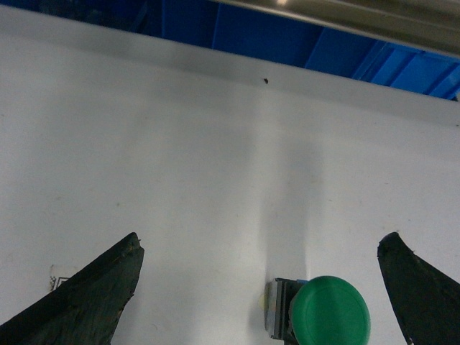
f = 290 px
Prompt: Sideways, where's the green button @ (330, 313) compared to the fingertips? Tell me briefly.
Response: From here, 3.5 cm to the right.

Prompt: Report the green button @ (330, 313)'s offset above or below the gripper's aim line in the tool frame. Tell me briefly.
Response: Approximately 4.8 cm down.

